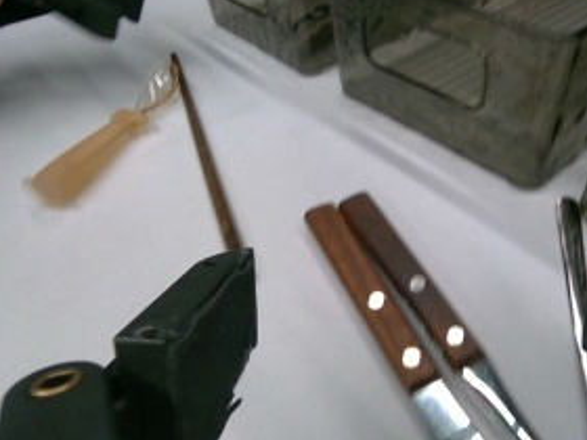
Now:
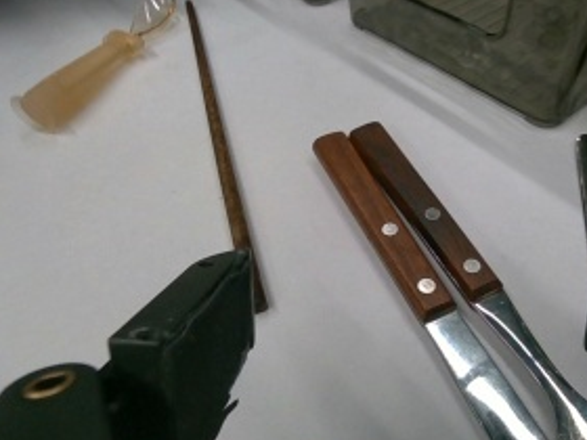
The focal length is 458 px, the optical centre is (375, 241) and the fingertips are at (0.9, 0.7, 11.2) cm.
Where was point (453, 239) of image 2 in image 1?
[437, 306]
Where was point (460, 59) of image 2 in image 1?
[444, 127]
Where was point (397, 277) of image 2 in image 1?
[384, 350]
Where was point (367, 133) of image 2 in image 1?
[356, 202]
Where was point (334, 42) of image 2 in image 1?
[326, 112]
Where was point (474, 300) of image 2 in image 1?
[458, 370]
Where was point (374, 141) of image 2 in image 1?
[362, 210]
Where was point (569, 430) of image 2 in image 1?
out of view
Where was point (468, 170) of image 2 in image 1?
[453, 235]
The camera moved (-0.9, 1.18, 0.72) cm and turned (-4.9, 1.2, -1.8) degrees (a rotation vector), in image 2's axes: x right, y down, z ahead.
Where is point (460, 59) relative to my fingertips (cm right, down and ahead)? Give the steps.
Match in image 1: (444, 127)
Lens distortion: small
Without the rotation = (444, 127) rotated by (4.9, -1.2, 1.8) degrees = (440, 87)
Shift in y = 87 - 59 = 28 px
Pixels from centre = 87 - 241 = -154 px
Depth = (focal length × move down - pixels from centre × move ahead) / shift = (458 × 1.18 - (-154) × 0.72) / 28 = (540.44 - (-110.88)) / 28 = 651.32 / 28 = 23.3 cm
Right of the camera = (x - centre x) × depth / focal length = (460 - 375) × 23.3 / 458 = 4.3 cm
Down from the camera = (y - centre y) × depth / focal length = (59 - 241) × 23.3 / 458 = -9.3 cm
Offset = (right, down, depth) - fingertips = (4.3, -9.3, 23.3) - (0.9, 0.7, 11.2) = (3.4, -10.0, 12.1) cm
Between the fingers? no
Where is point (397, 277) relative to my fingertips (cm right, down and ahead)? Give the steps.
Match in image 1: (384, 350)
Lens distortion: small
Without the rotation = (384, 350) rotated by (4.9, -1.2, 1.8) degrees = (372, 309)
Shift in y = 309 - 277 = 32 px
Pixels from centre = 309 - 241 = 68 px
Depth = (focal length × move down - pixels from centre × move ahead) / shift = (458 × 1.18 - 68 × 0.72) / 32 = (540.44 - 48.96) / 32 = 491.48 / 32 = 15.4 cm
Right of the camera = (x - centre x) × depth / focal length = (397 - 375) × 15.4 / 458 = 0.7 cm
Down from the camera = (y - centre y) × depth / focal length = (277 - 241) × 15.4 / 458 = 1.2 cm
Offset = (right, down, depth) - fingertips = (0.7, 1.2, 15.4) - (0.9, 0.7, 11.2) = (-0.2, 0.5, 4.2) cm
Between the fingers? no
